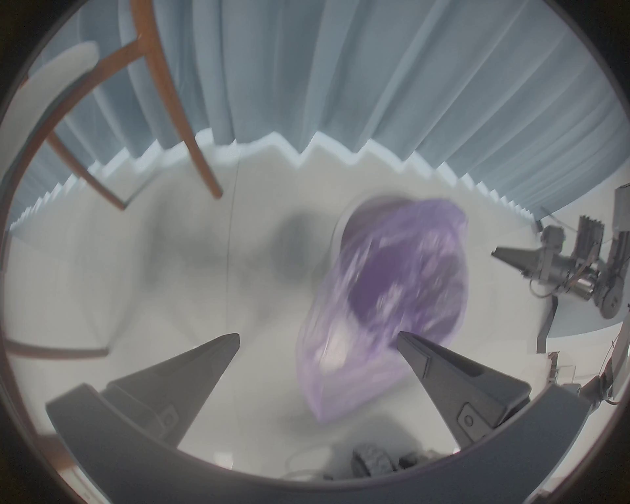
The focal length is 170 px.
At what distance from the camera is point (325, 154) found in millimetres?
539

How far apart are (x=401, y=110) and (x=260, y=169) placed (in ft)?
1.644

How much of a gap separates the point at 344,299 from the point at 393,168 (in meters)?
0.637

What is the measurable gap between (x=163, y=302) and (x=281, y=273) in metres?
0.304

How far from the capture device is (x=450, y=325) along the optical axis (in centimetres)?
18.5

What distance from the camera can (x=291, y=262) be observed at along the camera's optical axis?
41.3cm

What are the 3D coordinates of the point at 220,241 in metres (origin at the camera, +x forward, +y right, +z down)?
(0.391, -0.234, -0.028)

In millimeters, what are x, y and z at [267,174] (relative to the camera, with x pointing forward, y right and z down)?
(473, -140, -235)

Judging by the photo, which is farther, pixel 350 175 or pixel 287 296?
pixel 350 175

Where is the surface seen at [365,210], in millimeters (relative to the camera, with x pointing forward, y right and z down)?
(225, 70, -57)

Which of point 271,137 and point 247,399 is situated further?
point 271,137

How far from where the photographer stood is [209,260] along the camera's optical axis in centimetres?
37.3

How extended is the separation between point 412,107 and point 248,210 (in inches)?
23.52

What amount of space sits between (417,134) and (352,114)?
0.777 ft

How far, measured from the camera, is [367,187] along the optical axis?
53.3 centimetres

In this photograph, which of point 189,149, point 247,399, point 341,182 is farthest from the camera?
point 341,182

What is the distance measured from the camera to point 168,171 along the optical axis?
1.337 feet

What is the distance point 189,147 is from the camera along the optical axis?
0.247m

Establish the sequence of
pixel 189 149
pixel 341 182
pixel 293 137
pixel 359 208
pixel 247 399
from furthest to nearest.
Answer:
pixel 341 182 > pixel 293 137 > pixel 247 399 > pixel 189 149 > pixel 359 208

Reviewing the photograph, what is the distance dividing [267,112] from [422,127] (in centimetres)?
48.7

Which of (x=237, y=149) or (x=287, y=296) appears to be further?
(x=237, y=149)

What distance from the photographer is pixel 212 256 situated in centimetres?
37.7

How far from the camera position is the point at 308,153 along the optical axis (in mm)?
527
